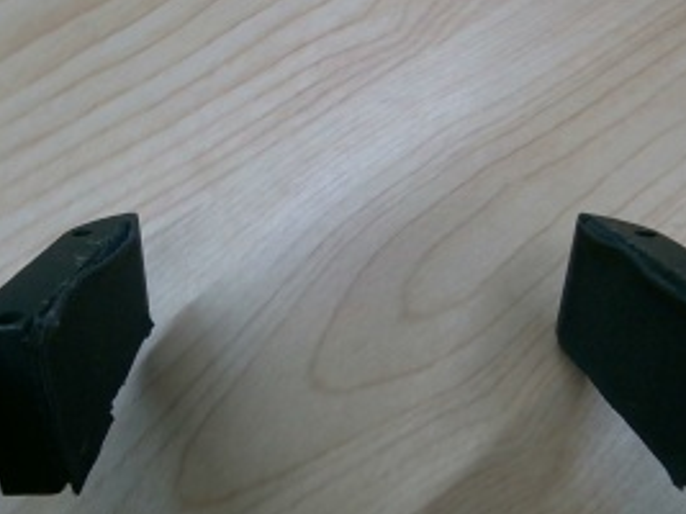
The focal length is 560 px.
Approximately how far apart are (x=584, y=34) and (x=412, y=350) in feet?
0.331

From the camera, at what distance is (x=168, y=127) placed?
14.4cm

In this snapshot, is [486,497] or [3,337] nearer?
[3,337]

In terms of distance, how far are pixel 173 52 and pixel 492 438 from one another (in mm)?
128

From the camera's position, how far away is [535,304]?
4.92 inches

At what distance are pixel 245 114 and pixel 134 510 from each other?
9.7 cm

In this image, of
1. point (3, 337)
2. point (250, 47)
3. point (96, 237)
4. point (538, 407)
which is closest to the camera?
point (3, 337)

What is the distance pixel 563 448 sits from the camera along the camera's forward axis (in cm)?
11.2

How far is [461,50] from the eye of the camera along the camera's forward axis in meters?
0.154

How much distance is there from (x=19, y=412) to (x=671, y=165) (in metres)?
0.147

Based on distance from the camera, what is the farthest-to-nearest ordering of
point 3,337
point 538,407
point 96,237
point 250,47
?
point 250,47 → point 538,407 → point 96,237 → point 3,337

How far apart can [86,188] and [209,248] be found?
1.44 inches

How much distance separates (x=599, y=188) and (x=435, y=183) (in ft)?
0.129

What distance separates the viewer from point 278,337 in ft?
0.398

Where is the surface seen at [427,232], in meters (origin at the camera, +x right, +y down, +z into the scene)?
(0.020, -0.006, 0.132)

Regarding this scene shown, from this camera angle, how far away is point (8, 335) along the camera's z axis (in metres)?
0.064

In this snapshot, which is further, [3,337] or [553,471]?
[553,471]

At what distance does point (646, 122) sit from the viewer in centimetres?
14.5

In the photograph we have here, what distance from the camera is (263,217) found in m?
0.134

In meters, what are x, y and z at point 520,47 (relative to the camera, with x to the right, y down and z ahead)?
(0.048, -0.057, 0.154)

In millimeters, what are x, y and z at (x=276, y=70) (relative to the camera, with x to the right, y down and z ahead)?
(-18, -51, 152)

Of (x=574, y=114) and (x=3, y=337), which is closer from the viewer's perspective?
(x=3, y=337)

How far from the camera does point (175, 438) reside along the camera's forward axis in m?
0.112
